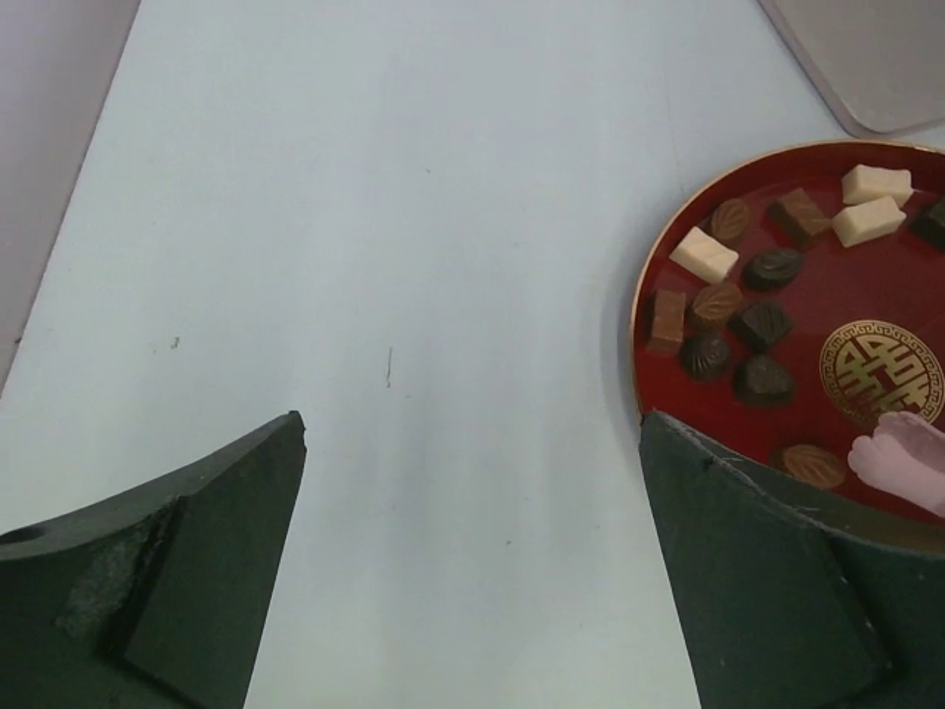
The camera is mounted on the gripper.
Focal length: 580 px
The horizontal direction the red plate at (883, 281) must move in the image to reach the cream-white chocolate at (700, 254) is left.
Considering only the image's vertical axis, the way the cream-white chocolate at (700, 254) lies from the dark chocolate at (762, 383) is up.
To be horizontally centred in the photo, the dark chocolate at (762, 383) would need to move left.
